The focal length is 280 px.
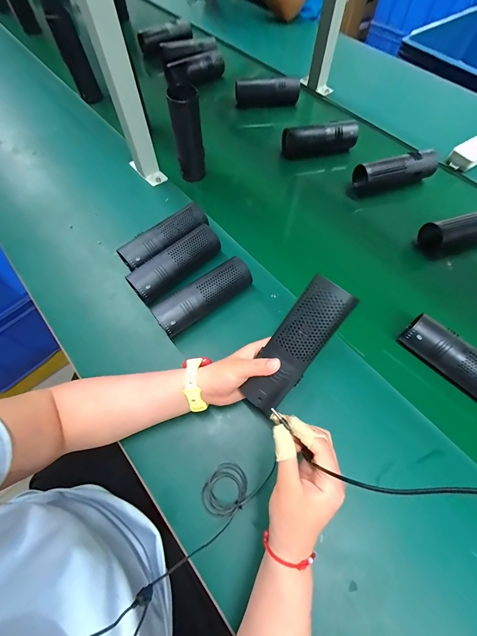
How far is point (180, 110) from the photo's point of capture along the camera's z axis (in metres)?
0.48

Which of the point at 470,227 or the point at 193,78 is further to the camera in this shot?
the point at 193,78

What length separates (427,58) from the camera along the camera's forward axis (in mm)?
925

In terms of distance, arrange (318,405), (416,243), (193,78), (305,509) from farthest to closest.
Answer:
(193,78) → (416,243) → (318,405) → (305,509)

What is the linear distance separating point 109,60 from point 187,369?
48.2cm

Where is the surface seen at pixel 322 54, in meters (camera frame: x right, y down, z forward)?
(0.214, -0.672, 0.703)

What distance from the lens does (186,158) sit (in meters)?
0.56

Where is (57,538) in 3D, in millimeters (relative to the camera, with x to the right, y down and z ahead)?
(-153, 186, 233)

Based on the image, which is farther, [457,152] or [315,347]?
[457,152]

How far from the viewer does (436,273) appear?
21.42 inches

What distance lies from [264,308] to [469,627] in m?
0.45

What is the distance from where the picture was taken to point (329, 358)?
15.86 inches

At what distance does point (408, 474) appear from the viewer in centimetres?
36.1

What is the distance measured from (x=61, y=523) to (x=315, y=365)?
33.3 centimetres

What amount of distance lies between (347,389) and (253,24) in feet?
4.89

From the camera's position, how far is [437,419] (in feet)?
2.22

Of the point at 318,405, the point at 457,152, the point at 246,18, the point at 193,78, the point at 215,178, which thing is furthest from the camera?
the point at 246,18

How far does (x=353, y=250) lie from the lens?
0.79 m

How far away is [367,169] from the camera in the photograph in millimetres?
562

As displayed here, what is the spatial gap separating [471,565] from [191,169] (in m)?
0.76

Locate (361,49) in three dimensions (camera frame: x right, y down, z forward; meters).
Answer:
(0.326, -0.711, 0.731)

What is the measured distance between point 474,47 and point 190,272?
1.58 m

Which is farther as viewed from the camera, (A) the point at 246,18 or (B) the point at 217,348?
(A) the point at 246,18
